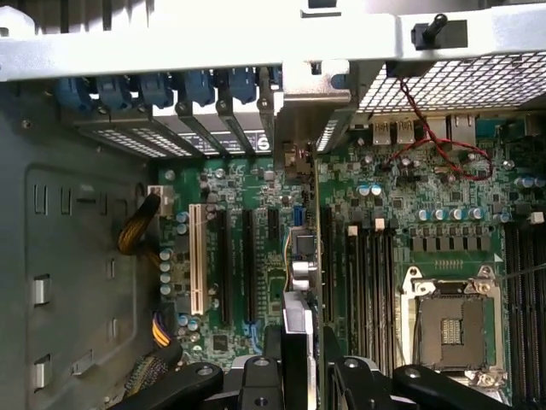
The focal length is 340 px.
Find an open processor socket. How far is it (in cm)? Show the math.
Pixel: (451, 325)
Opposite edges: (401, 329), (501, 326)
Size in pixels = √((501 − 401)² + (329 − 326)²) = 100 px
Real size ≈ 7.8 cm
Depth = focal length × real size / size in pixels = 340 × 7.8 / 100 = 26.5 cm
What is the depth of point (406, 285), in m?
0.264
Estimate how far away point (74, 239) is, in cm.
18.2
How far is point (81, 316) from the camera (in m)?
0.185
